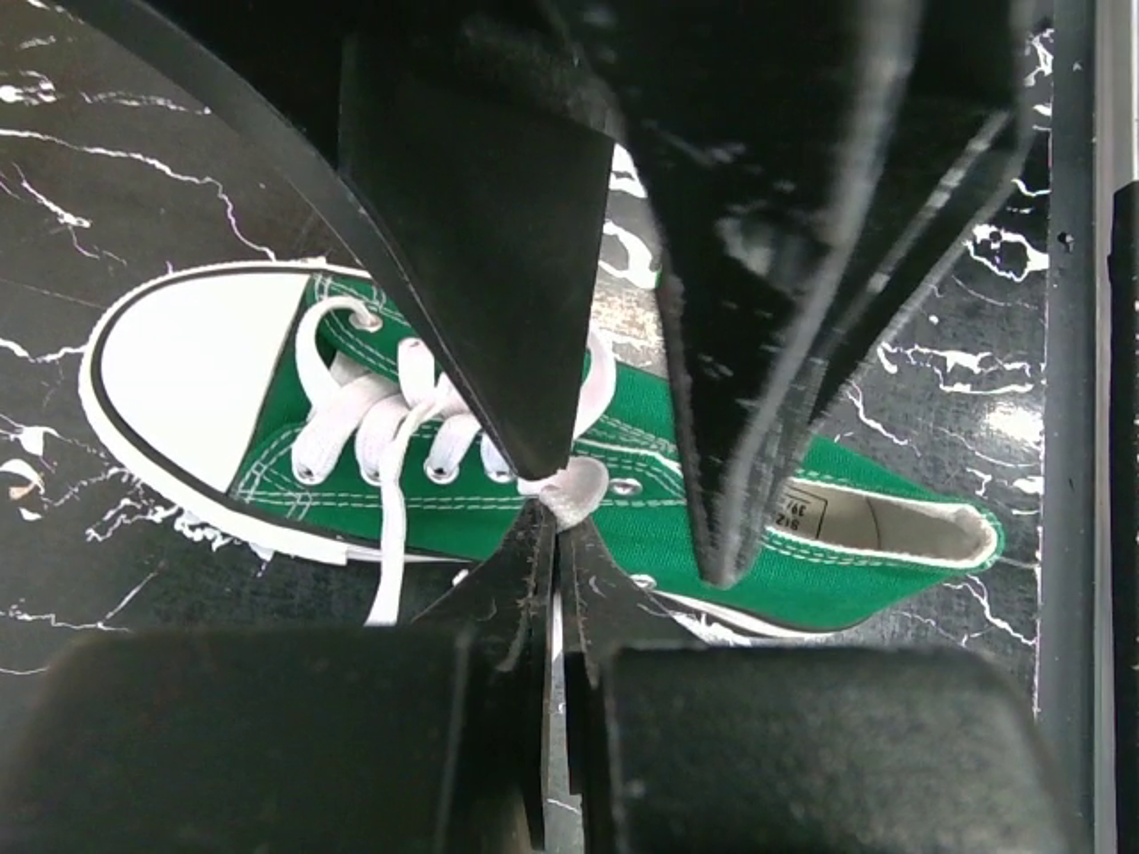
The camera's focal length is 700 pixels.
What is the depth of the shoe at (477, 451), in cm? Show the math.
True span ≈ 24.9 cm
Endpoints: (86, 354), (968, 574)
Span in pixels = √((968 − 86)² + (574 − 354)²) = 909 px
Depth = focal length × true span ÷ span in pixels = 700 × 24.9 ÷ 909 = 19.2 cm
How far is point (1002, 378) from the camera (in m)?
0.29
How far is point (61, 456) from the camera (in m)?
0.22
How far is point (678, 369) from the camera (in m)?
0.08
